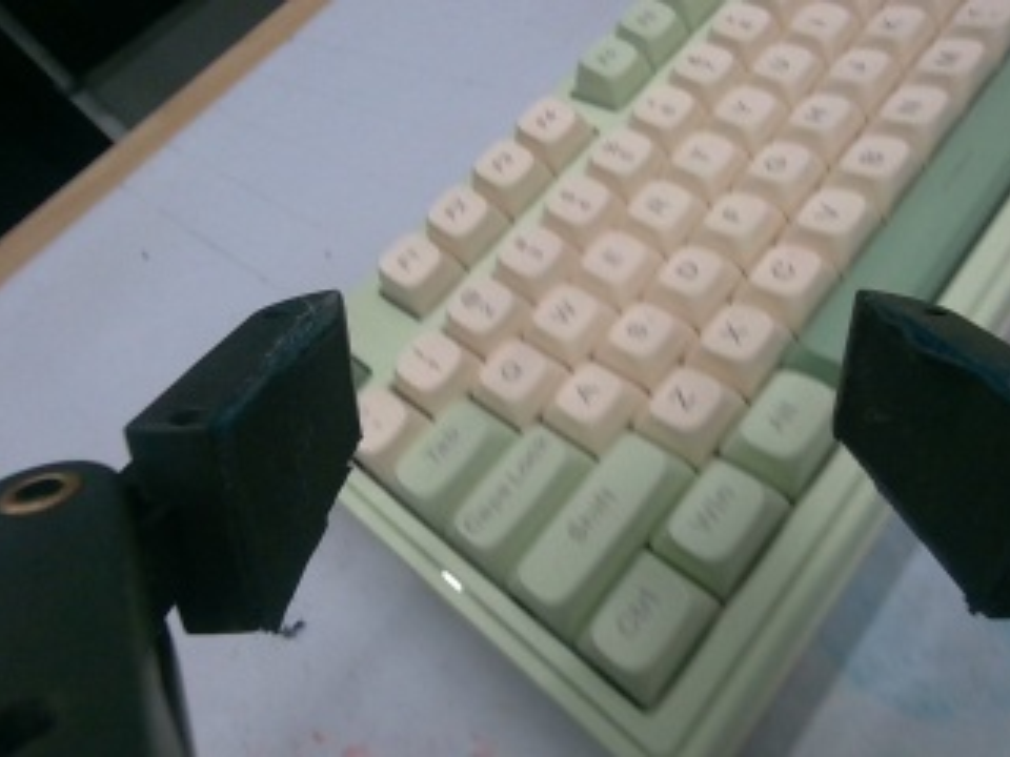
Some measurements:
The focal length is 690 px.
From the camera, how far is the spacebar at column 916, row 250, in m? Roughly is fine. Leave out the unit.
0.14
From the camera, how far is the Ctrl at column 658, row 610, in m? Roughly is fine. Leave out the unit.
0.12
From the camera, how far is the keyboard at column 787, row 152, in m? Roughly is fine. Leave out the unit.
0.17
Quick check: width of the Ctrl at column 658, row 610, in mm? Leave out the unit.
17
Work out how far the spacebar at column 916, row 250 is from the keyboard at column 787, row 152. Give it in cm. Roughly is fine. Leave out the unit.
4
